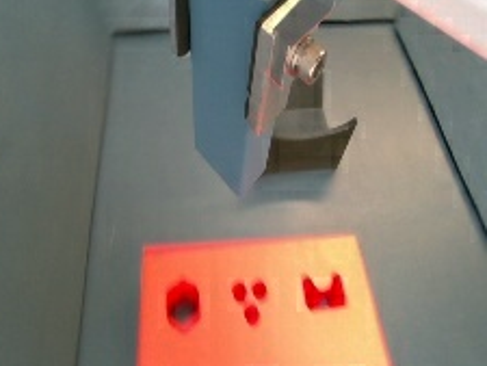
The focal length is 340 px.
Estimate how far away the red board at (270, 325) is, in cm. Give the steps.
Actual span ~ 22.9 cm
Endpoints: (141, 325), (379, 325)
Span in pixels = 379 - 141 = 238 px
Distance = focal length * actual span / span in pixels = 340 * 22.9 / 238 = 32.7 cm
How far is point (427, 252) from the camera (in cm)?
41.2
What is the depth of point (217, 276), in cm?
34.5
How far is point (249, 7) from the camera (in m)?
0.116
